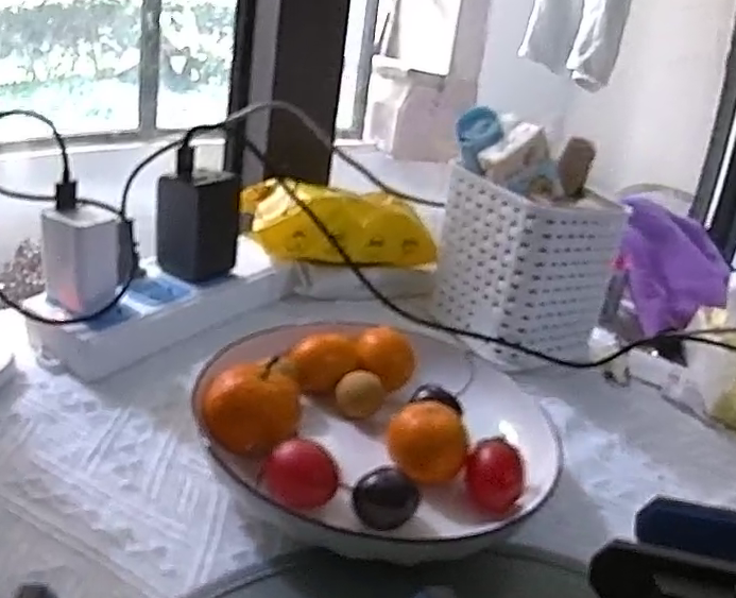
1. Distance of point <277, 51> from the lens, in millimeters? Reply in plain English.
The z-distance from the camera to point <277, 51> is 472 mm.
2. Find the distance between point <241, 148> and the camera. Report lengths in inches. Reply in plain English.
From the lens, point <241, 148> is about 21.0 in away.
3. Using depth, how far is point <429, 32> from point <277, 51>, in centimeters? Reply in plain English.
A straight line from point <429, 32> to point <277, 51> would be 186.8 cm long.
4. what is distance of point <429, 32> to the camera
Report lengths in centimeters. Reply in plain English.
The distance from the camera to point <429, 32> is 215.6 cm.
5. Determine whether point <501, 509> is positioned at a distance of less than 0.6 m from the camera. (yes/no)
yes
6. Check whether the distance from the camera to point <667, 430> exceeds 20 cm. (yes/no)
yes
